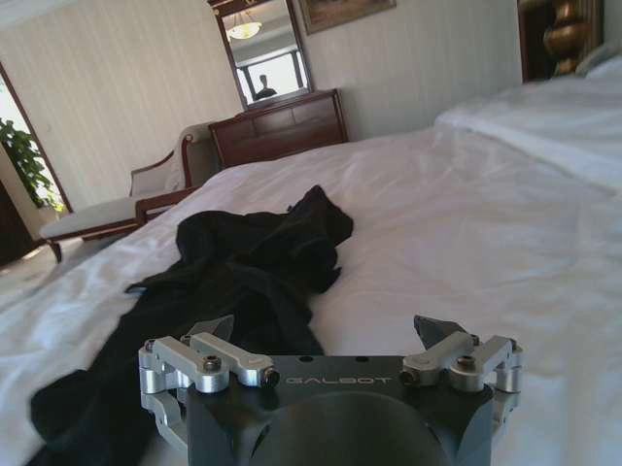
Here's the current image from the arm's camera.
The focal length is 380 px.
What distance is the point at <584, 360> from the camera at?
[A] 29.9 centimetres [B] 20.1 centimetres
[A]
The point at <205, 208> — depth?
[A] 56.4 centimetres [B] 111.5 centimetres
[B]
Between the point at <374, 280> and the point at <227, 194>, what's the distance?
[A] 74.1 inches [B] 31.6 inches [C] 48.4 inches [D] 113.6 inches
[B]
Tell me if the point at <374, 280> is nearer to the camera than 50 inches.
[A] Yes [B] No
[A]
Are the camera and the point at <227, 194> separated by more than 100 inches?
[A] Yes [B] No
[B]
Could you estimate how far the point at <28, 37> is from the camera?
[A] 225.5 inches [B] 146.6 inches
[B]
